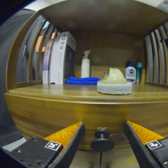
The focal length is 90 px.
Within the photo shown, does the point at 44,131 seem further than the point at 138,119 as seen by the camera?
Yes

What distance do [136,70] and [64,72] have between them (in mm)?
385

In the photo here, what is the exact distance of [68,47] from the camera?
364 mm

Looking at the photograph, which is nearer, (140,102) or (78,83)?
(140,102)

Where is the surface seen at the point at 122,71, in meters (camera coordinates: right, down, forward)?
(0.213, -0.089, 0.468)

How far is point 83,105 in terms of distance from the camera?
140mm

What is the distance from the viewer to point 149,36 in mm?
339

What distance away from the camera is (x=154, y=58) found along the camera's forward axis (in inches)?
12.91

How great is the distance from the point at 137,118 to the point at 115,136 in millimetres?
58

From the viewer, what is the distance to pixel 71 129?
12.0 centimetres

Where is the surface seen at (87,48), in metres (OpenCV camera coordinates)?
(0.013, -0.242, 0.487)

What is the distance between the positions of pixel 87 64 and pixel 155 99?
0.380m

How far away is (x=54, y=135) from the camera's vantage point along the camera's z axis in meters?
0.098

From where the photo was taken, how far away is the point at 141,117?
12.2cm

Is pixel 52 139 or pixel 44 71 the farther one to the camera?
pixel 44 71

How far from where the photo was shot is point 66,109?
146 mm

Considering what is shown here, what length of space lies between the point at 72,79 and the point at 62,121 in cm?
24.2
